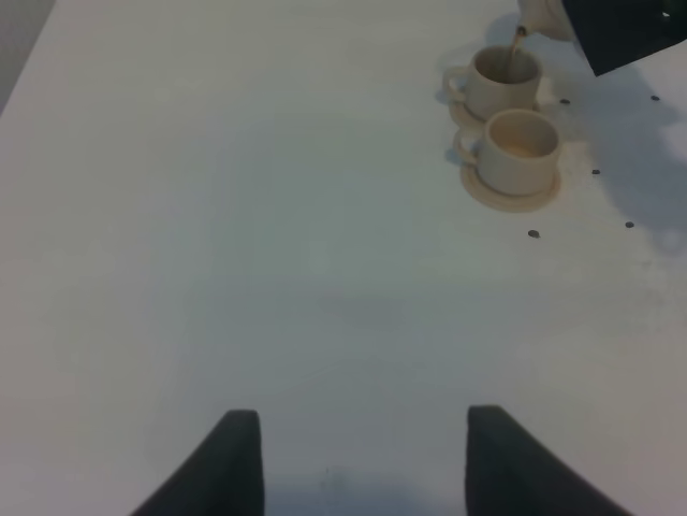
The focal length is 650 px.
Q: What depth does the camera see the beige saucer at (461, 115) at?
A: 439 mm
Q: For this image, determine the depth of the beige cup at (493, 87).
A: 409 mm
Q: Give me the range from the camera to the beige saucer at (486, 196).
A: 400 mm
